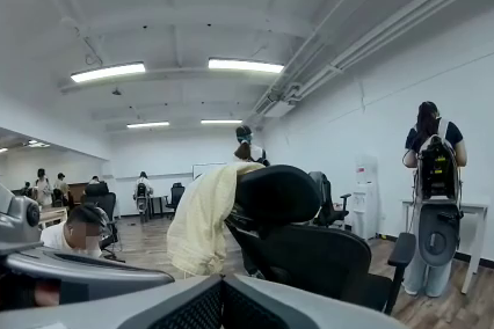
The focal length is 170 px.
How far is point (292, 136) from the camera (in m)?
4.32
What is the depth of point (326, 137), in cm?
316.6
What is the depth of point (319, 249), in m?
0.30
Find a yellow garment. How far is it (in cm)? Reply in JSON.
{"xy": [196, 241], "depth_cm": 25.5}
